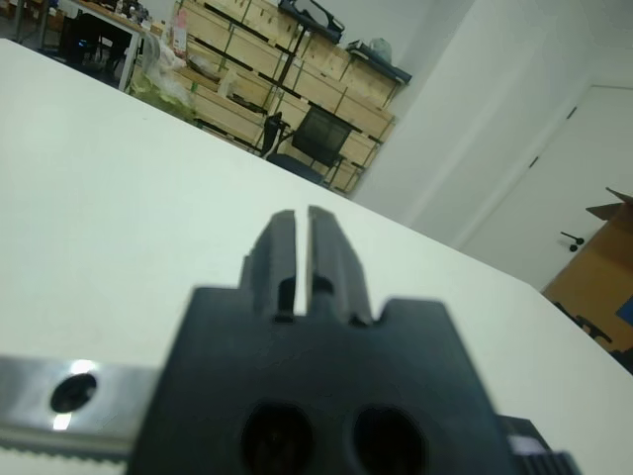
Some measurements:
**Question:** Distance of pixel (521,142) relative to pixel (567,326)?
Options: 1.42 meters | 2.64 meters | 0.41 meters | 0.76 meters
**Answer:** 2.64 meters

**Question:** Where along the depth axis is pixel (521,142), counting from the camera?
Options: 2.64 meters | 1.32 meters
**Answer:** 2.64 meters

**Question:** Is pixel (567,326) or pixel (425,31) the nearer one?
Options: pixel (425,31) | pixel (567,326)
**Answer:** pixel (567,326)

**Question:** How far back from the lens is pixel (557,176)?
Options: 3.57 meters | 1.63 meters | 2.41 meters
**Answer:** 2.41 meters

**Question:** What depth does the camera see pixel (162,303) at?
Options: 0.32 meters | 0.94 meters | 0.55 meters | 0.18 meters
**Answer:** 0.18 meters

